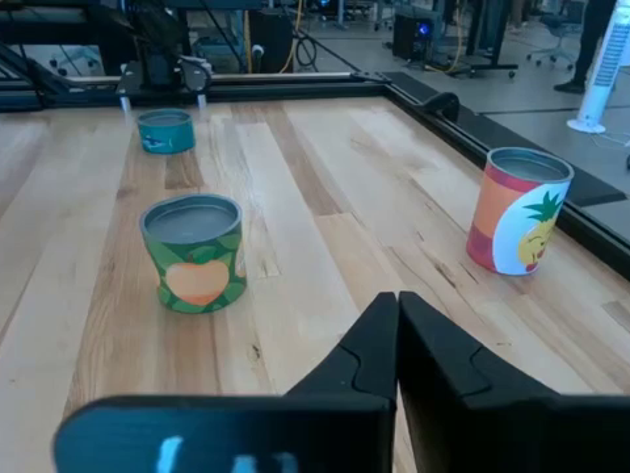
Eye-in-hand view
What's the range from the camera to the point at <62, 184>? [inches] 17.9 in
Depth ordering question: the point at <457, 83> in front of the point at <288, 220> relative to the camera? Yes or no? no
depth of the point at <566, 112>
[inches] 148.4 in
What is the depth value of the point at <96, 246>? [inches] 14.3 in
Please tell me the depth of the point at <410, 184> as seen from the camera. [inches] 18.5 in
